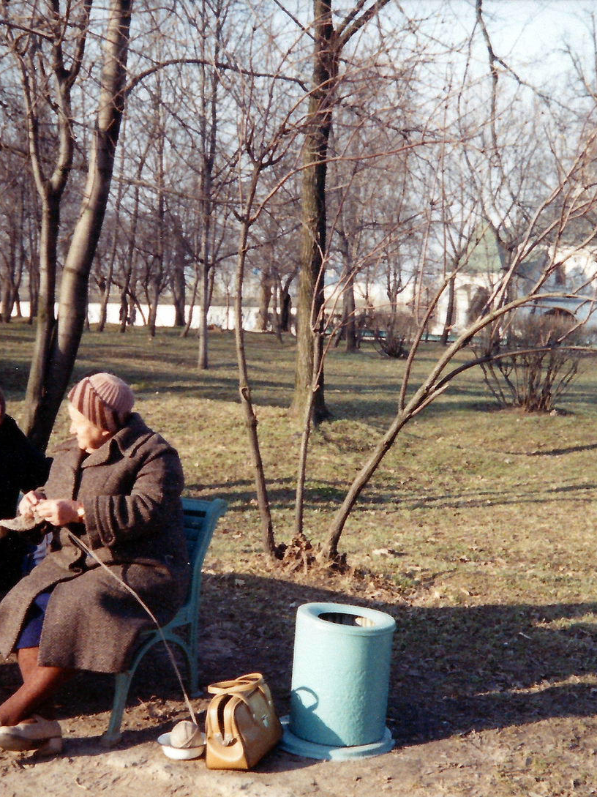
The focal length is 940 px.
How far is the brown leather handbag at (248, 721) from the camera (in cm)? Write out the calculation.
Edge pixels: (244, 674), (244, 769)
Actual size ≈ 32.7 cm
Size in pixels = 769 - 674 = 95 px
Distance from the camera = focal length × actual size / size in pixels = 940 × 32.7 / 95 = 323.6 cm
